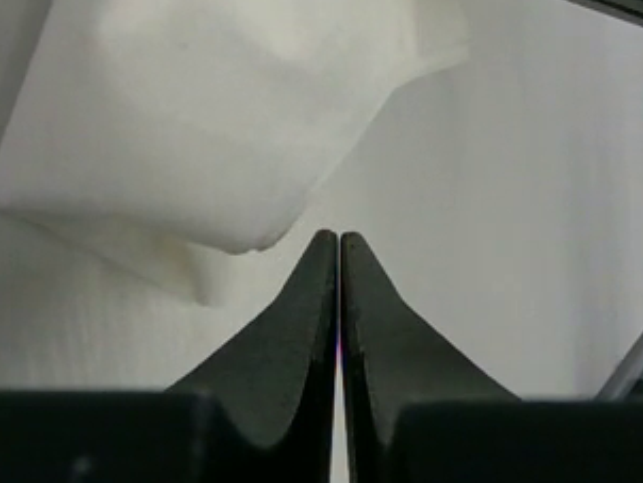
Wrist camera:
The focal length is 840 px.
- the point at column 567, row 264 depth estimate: 407 mm
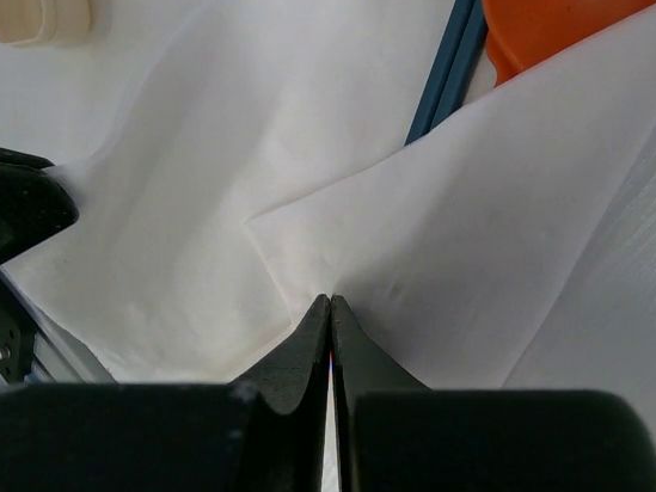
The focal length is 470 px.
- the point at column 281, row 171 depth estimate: 160 mm
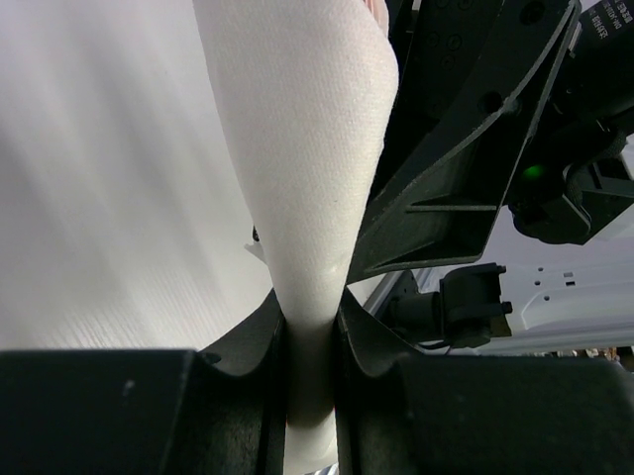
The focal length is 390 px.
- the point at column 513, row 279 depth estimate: 424 mm
